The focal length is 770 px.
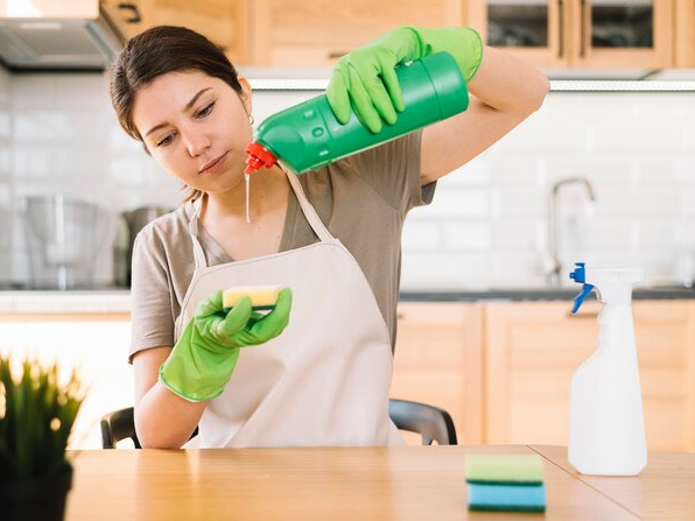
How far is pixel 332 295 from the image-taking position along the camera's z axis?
1239mm

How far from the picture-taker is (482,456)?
0.74m

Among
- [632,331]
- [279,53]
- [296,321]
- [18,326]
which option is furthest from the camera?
[279,53]

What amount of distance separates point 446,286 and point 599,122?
868mm

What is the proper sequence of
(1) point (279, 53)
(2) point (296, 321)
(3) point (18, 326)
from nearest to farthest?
1. (2) point (296, 321)
2. (3) point (18, 326)
3. (1) point (279, 53)

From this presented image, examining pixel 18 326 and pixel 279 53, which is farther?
pixel 279 53

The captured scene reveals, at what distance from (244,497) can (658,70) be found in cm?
251

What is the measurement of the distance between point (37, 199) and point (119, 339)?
0.66 m

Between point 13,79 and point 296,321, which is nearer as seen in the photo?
point 296,321

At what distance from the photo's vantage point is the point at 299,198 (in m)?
1.32

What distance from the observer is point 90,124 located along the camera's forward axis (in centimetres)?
285

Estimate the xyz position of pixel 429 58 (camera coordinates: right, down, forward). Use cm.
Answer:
(10, -25, 95)

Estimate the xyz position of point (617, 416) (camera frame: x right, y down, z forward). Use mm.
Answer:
(286, 165, 814)

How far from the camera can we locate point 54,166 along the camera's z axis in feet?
9.29

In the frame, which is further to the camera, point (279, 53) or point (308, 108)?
point (279, 53)

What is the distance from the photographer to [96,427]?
224cm

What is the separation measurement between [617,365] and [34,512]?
0.59 meters

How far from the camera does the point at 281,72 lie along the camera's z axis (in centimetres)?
274

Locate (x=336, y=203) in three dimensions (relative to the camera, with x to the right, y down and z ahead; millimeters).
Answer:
(-19, -98, 1323)

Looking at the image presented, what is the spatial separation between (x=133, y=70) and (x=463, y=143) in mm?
555

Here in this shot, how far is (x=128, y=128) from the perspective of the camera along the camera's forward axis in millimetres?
1335

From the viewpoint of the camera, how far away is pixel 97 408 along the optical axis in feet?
7.34

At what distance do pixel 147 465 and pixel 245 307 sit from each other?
0.76 feet
